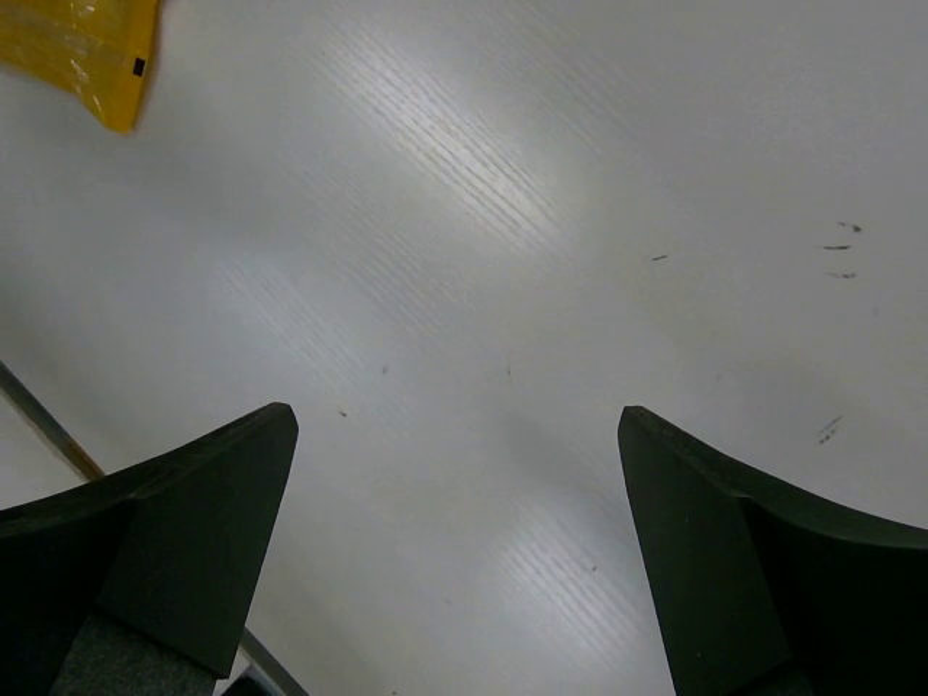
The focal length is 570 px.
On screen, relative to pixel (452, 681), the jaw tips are higher.
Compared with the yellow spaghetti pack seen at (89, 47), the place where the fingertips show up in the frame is lower.
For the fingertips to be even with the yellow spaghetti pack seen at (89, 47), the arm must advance 25.3 cm.
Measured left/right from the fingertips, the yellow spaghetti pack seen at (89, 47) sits 21.7 cm left.
